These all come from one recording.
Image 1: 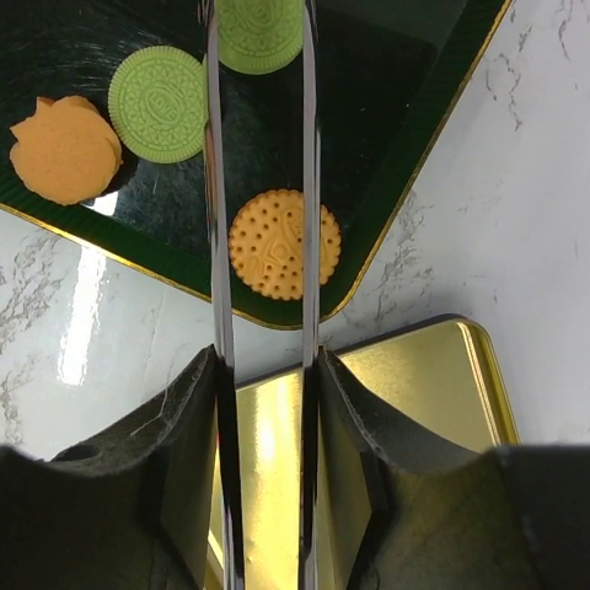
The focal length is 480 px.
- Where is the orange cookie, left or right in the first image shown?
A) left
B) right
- A) left
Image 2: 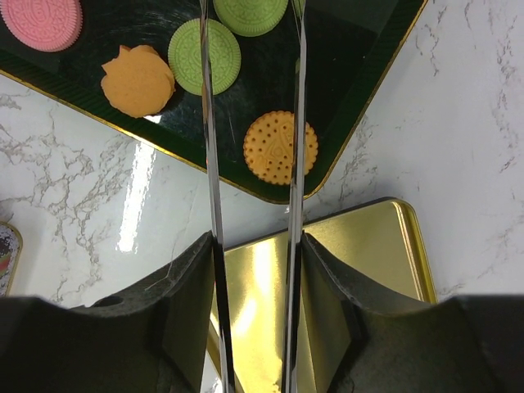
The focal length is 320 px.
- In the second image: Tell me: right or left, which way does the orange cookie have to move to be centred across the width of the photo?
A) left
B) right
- B) right
